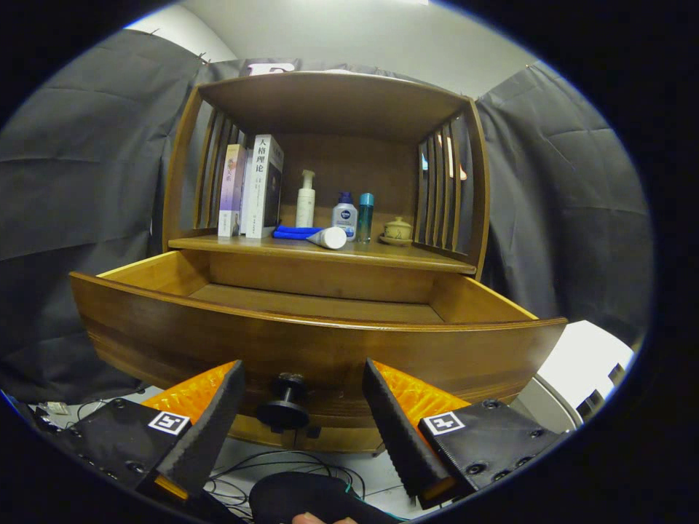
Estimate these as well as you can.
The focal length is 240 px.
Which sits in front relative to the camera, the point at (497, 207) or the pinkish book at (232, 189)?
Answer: the pinkish book at (232, 189)
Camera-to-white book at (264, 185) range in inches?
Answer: 17.8 in
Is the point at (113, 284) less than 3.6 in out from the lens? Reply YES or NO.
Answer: NO
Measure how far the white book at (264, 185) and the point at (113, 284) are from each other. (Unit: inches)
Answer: 15.1 in
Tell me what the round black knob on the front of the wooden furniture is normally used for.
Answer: It is gripped to pull the drawer open or push it shut.
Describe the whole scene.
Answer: A wooden cabinet with an open, empty drawer stands in front of dark grey fabric curtains. Its shelf holds upright books, several bottles, a blue and white tube lying down, and a small lidded cup. Two black and orange gripper fingers reach in from the bottom of the picture.
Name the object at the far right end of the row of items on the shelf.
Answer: A small lidded cup
